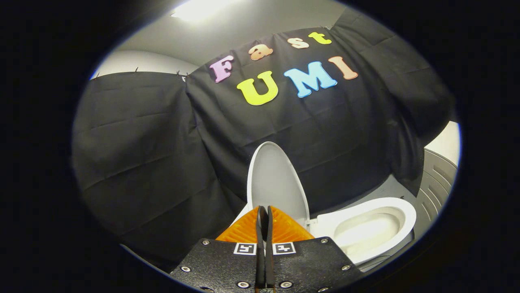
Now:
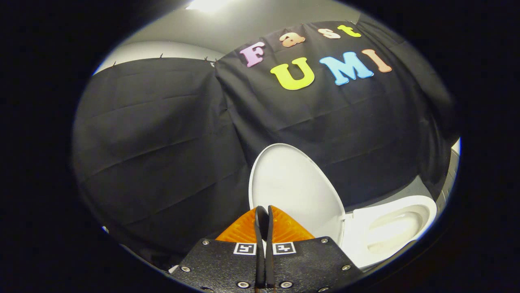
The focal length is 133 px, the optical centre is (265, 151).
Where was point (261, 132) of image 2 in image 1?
[228, 149]
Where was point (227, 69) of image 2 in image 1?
[197, 85]
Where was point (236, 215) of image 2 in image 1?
[213, 226]
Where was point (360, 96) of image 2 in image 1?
[322, 106]
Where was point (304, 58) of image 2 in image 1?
[269, 72]
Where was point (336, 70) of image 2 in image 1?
[299, 82]
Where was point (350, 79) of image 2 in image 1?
[313, 90]
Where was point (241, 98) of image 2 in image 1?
[209, 114]
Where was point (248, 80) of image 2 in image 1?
[215, 96]
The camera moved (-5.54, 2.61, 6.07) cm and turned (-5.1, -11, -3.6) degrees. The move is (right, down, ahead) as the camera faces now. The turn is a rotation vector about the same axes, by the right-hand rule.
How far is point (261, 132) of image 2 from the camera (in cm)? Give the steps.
Match in image 1: (228, 149)
Lens distortion: small
Without the rotation = (228, 149) rotated by (5.1, 11, 3.6) degrees = (255, 136)
Parallax in x = 255 - 261 = -6 px, too small to triangulate
Estimated depth ≈ 104.5 cm
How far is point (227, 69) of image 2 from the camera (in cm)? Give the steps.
Match in image 1: (197, 85)
Lens distortion: too large to triangulate
Estimated depth ≈ 99.0 cm
